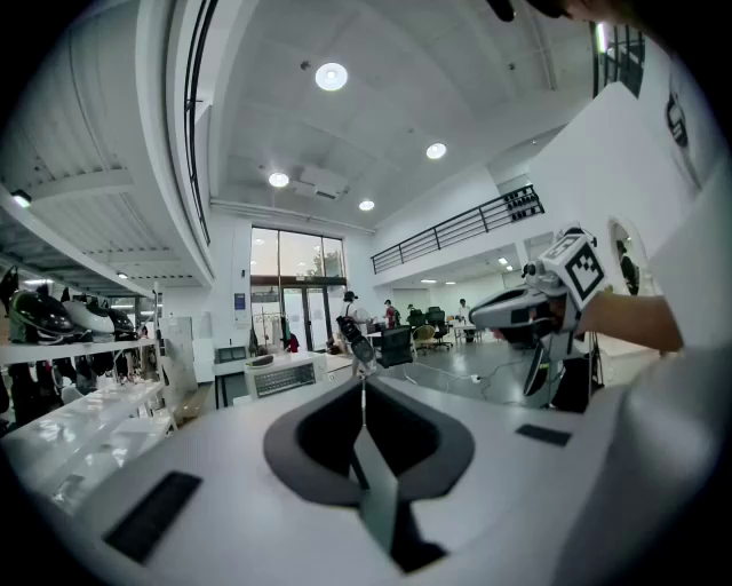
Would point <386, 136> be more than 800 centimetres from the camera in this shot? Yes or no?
no
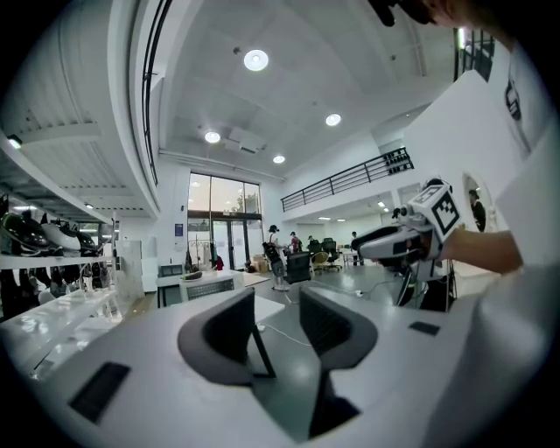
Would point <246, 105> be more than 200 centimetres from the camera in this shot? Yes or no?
yes
